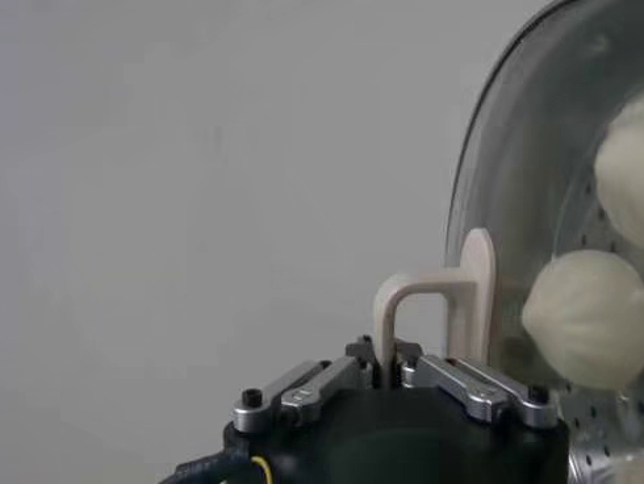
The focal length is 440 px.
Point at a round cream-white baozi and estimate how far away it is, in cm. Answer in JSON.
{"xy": [586, 316], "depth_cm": 23.3}
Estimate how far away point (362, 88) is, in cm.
52.4
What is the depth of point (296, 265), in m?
0.538
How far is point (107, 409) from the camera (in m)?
0.550
